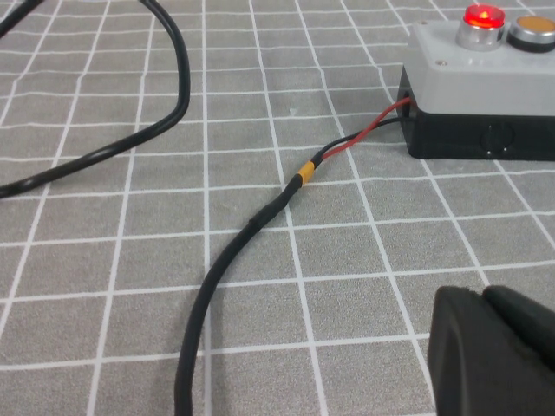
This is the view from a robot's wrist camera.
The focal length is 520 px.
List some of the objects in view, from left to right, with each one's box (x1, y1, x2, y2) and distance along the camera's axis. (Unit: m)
- black cable: [0, 0, 191, 199]; 0.326 m
- black cable: [174, 117, 410, 416]; 0.229 m

